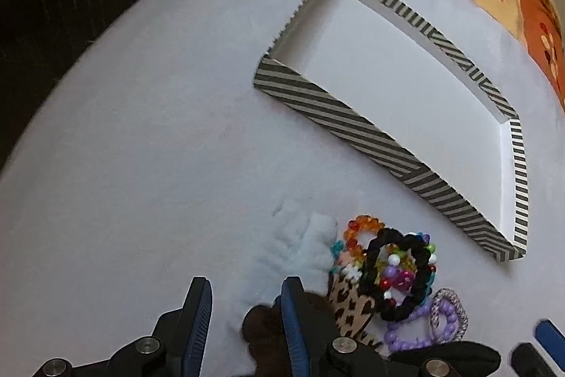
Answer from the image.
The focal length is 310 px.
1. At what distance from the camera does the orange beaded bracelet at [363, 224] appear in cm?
21.7 cm
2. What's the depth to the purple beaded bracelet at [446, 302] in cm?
22.4 cm
